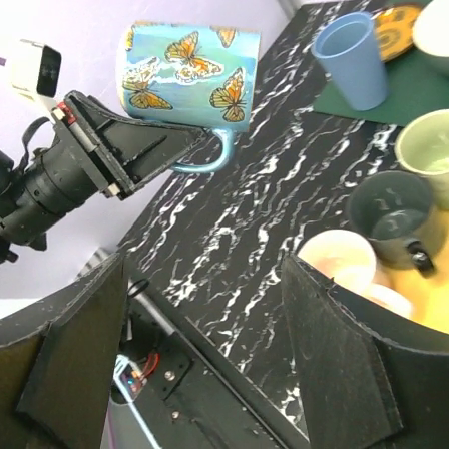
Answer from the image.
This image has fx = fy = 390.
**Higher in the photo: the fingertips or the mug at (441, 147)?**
the mug at (441, 147)

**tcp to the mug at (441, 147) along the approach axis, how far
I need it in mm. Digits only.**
275

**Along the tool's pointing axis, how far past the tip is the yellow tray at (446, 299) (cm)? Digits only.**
11.6

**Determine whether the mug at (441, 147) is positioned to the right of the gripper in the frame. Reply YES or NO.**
YES

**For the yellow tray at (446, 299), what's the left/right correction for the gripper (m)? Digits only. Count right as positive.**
+0.258

